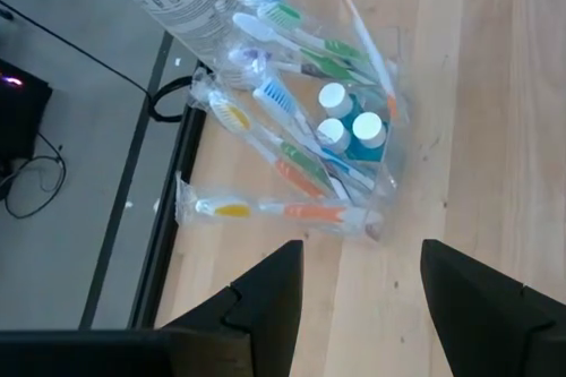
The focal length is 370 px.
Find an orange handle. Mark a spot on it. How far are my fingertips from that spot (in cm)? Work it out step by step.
Where the fingertips would meet: pixel (360, 252), depth: about 11.0 cm
Orange handle: pixel (290, 172), depth: about 28.2 cm
Ahead = object depth - fingertip depth = 28.2 - 11.0 = 17.2 cm
Right of the fingertips: about -3.8 cm
Down from the fingertips: about -3.1 cm
Distance = sqrt(ahead^2 + right^2 + down^2) = sqrt(17.2^2 + (-3.8)^2 + (-3.1)^2) = 17.9 cm
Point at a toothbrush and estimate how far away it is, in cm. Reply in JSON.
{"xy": [377, 61], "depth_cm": 32.7}
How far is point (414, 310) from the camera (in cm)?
31.7
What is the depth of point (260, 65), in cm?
24.1
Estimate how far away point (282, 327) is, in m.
0.079
